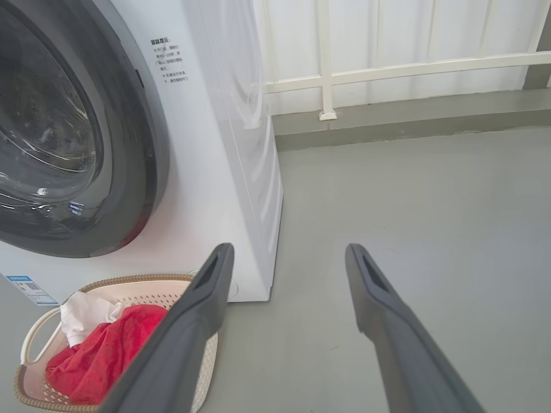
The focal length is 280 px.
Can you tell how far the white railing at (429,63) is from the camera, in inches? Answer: Around 39.5 in.
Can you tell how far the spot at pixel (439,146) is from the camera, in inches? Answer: Around 39.6 in.
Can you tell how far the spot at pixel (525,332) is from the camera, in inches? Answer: Around 17.3 in.
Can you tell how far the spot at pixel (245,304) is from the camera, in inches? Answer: Around 22.9 in.
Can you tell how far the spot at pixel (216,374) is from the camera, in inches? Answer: Around 18.7 in.
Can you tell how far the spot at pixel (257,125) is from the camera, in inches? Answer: Around 21.3 in.
